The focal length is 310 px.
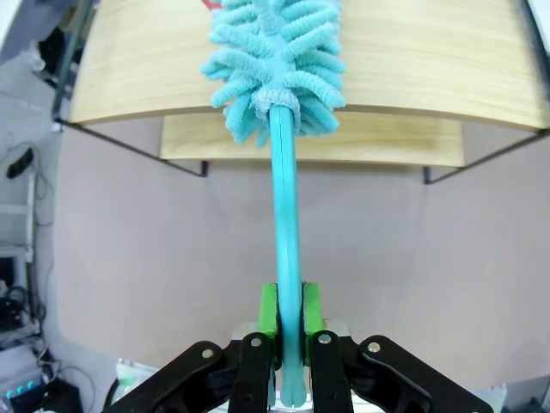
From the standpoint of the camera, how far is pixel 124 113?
0.211 m

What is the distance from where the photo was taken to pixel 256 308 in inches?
21.06

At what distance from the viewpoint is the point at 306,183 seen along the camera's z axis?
0.532m

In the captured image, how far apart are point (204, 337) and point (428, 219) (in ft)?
1.511

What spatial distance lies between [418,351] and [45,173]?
86.33 inches

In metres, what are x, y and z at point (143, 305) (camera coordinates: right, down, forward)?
(-0.273, 0.187, 0.566)

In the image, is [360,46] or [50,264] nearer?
[360,46]

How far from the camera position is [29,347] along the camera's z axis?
1499 millimetres

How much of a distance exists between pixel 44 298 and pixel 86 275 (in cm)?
157.7

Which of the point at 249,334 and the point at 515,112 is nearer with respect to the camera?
the point at 249,334

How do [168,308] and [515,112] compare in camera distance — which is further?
[168,308]

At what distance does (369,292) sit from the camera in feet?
1.668

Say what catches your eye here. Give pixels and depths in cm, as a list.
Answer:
- turquoise duster [275, 60]: 13.6 cm

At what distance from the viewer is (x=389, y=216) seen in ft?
1.672

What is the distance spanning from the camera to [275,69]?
0.135m

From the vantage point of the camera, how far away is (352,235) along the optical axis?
0.517 meters

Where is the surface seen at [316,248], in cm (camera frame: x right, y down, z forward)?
(6.2, 6.2, 52.5)

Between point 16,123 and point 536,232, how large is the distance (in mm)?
2934
